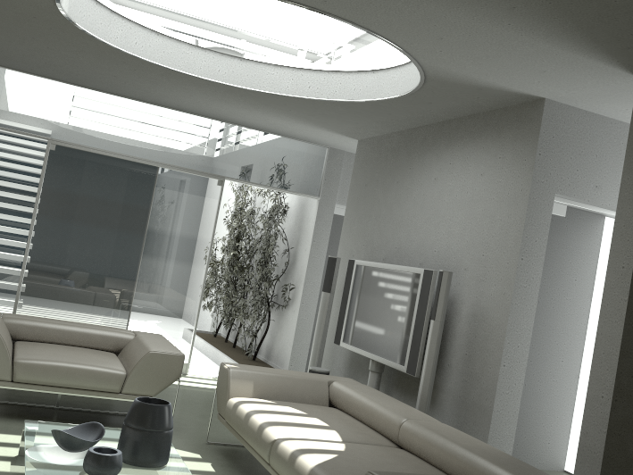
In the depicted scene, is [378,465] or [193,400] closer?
[378,465]

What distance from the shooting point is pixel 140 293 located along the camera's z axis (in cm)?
818

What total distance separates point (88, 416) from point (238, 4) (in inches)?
121

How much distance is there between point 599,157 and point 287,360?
460 centimetres

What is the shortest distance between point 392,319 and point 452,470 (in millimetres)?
2277

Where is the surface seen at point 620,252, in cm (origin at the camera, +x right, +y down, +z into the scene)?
(165, 8, 424)

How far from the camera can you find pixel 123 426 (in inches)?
159

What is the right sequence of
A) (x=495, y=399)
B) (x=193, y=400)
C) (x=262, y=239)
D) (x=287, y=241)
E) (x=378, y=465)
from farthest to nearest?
(x=262, y=239), (x=287, y=241), (x=193, y=400), (x=495, y=399), (x=378, y=465)

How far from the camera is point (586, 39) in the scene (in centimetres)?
392

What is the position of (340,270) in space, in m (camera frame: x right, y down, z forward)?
(0.24, 0.33, 7.90)

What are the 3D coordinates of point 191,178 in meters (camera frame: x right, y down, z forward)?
(-1.30, -0.62, 8.32)

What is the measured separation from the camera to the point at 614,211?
18.0ft

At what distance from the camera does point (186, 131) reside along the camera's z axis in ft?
27.3

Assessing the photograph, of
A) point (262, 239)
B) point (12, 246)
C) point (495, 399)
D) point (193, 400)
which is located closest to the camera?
point (495, 399)

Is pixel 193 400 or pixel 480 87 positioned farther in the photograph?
pixel 193 400

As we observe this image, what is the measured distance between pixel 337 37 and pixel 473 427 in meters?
2.86

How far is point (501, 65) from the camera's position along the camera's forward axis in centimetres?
463

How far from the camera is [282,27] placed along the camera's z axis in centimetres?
564

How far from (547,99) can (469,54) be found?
2.99ft

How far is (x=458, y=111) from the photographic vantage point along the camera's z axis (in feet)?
19.6

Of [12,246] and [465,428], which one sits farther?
[12,246]

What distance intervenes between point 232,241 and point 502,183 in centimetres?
532

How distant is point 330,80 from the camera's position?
6.44 meters
